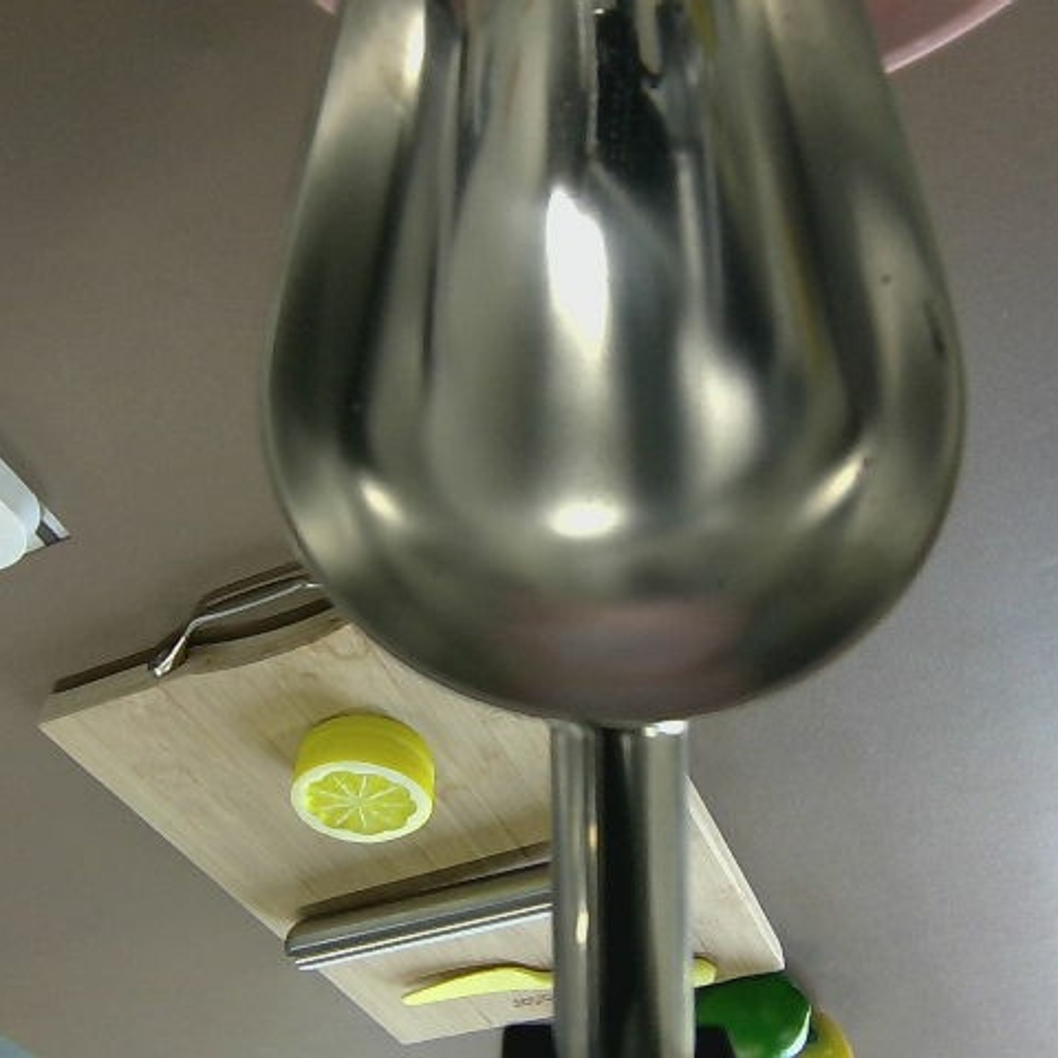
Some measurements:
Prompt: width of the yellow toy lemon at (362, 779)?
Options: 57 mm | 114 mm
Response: 57 mm

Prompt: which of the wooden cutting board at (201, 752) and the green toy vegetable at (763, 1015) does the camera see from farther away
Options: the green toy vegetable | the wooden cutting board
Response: the green toy vegetable

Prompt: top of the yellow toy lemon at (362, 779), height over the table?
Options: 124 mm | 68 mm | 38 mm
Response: 38 mm

